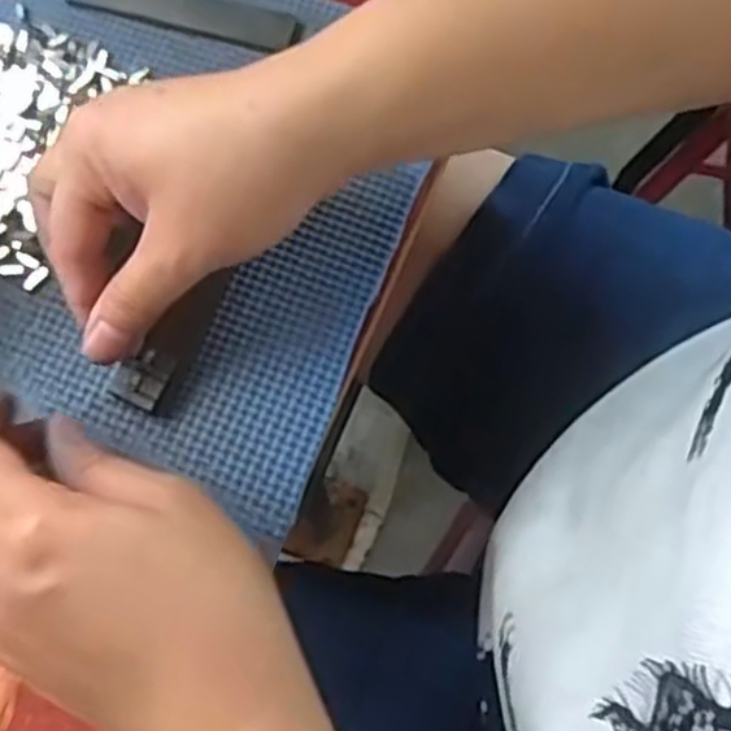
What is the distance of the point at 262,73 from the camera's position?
27.1cm

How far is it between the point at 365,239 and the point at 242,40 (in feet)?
0.344

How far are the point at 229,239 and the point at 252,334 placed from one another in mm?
69

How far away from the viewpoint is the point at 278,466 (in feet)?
1.097

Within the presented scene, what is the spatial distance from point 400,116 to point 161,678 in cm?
17.4

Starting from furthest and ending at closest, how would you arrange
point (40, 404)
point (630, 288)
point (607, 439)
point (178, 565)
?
point (630, 288) → point (607, 439) → point (40, 404) → point (178, 565)

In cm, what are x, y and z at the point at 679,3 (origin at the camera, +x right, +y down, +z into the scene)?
(9.4, -11.0, 28.4)

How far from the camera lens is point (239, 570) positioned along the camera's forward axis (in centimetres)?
27.6

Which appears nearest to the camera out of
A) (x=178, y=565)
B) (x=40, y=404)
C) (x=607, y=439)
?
(x=178, y=565)

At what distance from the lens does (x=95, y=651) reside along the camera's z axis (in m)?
0.257

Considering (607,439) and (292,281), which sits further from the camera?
(607,439)

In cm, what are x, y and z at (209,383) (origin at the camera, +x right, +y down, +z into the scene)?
(-5.8, 0.6, 34.3)

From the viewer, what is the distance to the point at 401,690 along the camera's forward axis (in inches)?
17.46

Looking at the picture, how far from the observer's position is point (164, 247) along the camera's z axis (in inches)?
11.28

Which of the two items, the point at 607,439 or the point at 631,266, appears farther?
the point at 631,266

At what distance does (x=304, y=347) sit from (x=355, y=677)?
17.4cm

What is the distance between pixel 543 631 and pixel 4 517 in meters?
0.189

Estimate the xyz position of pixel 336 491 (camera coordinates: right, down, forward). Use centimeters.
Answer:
(-3.5, 14.2, 108.7)

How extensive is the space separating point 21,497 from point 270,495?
3.70 inches

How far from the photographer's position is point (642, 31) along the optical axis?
289mm

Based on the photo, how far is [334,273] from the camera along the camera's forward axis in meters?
0.355

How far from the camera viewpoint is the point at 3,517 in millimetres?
261

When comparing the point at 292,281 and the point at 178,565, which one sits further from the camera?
the point at 292,281
